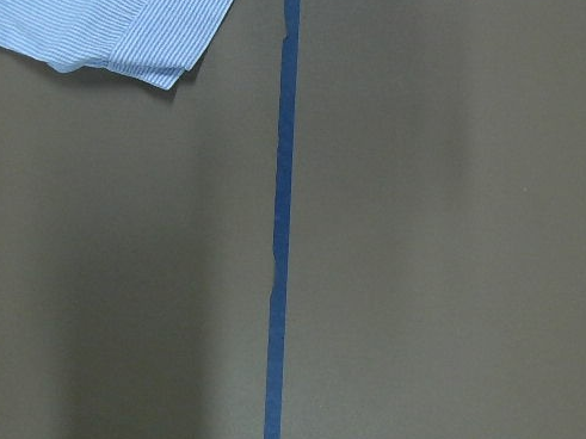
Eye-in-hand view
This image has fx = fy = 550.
Q: Give the depth of the spot at (250, 129) relative to the camera.
a. 0.239 meters
b. 0.345 meters
A: b
Q: Report the depth value at the cuff @ (167, 18).
a. 0.339 meters
b. 0.140 meters
c. 0.526 meters
d. 0.218 meters
A: a
Q: what depth is the spot at (381, 317) at
a. 0.347 meters
b. 0.164 meters
A: a
Q: Estimate the real-world distance between the cuff @ (167, 18) and the spot at (250, 129).
a. 0.032 meters
b. 0.085 meters
c. 0.139 meters
d. 0.052 meters
A: b
Q: Along the viewing direction, how far away is the spot at (160, 419)?
a. 0.348 meters
b. 0.188 meters
A: a
Q: If I'm looking through this camera, how far away is the spot at (569, 362)?
a. 0.349 meters
b. 0.718 meters
A: a
